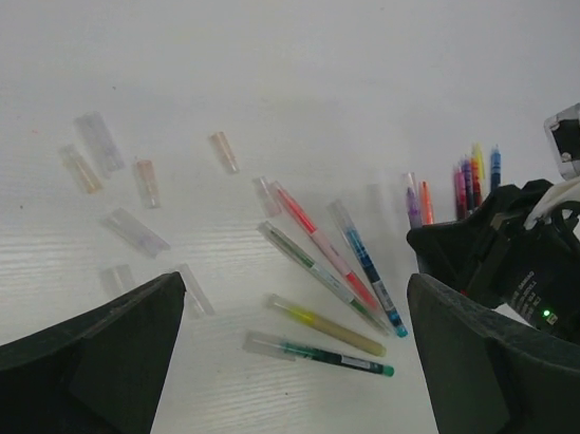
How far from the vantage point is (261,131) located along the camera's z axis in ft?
1.146

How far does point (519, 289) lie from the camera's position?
0.254m

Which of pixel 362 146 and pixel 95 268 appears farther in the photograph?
pixel 362 146

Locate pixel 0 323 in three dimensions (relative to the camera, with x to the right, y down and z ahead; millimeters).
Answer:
(-170, 63, 247)

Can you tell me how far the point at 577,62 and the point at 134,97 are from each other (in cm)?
65.0

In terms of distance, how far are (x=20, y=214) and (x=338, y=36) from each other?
311 millimetres

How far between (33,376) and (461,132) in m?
0.476

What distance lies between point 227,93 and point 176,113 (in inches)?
1.83

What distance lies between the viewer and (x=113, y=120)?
0.977ft

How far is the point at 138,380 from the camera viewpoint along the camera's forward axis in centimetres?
11.3

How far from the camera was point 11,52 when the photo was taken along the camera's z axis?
278mm

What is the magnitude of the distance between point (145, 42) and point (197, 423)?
280mm

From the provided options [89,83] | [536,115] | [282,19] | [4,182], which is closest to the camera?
[4,182]

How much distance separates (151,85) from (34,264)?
14.9cm

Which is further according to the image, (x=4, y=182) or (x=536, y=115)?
(x=536, y=115)

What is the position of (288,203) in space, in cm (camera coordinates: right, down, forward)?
(0.0, -1.1, 34.4)

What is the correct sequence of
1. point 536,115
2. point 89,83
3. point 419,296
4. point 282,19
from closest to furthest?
point 419,296 < point 89,83 < point 282,19 < point 536,115

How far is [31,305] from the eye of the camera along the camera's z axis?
10.06 inches

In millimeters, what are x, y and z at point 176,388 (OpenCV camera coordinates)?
(-78, 118, 283)

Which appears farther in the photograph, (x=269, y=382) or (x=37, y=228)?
(x=269, y=382)

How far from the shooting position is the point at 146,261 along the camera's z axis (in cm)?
29.0

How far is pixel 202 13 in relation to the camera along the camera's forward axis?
345mm

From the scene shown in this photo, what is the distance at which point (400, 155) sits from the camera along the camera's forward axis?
0.415 m
